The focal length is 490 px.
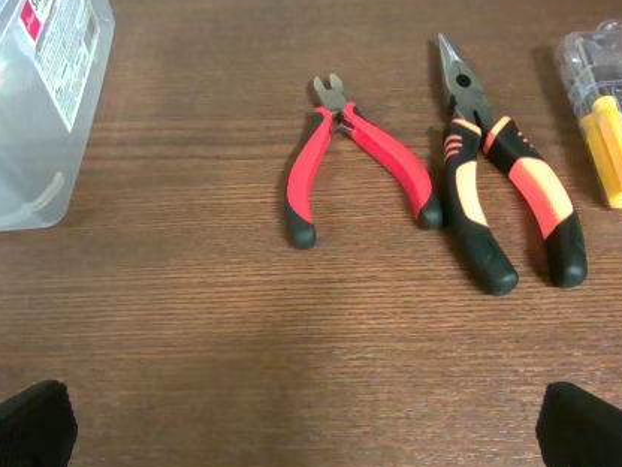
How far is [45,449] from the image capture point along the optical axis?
0.278ft

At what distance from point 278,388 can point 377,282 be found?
2.45 inches

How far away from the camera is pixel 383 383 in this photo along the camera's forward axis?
0.191 meters

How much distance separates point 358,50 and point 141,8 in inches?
6.04

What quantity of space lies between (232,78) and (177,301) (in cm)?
14.3

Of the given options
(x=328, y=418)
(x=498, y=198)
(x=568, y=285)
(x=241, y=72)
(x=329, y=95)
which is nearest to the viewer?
(x=328, y=418)

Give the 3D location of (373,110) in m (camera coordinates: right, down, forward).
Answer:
(0.034, -0.069, 0.270)

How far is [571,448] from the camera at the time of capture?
0.280 ft

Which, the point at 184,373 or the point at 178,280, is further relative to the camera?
the point at 178,280

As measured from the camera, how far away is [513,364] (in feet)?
0.636

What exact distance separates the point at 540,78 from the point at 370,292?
171mm

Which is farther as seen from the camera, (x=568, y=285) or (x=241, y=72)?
(x=241, y=72)

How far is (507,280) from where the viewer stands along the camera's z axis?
19.9 cm

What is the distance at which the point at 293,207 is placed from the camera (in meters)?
0.220

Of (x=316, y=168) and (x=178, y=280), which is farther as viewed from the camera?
(x=316, y=168)

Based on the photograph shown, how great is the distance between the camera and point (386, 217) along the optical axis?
0.762 ft

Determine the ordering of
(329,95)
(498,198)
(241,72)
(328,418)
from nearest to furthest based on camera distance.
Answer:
(328,418), (498,198), (329,95), (241,72)

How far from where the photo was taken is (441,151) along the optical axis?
9.95 inches

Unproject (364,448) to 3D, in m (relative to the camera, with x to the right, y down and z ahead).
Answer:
(0.020, 0.079, 0.179)

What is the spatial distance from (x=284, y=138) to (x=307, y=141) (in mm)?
12

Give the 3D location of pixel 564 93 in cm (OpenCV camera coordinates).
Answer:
(14.3, -7.9, 27.4)

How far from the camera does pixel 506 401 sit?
18.6 cm

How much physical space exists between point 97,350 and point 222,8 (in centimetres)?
23.7
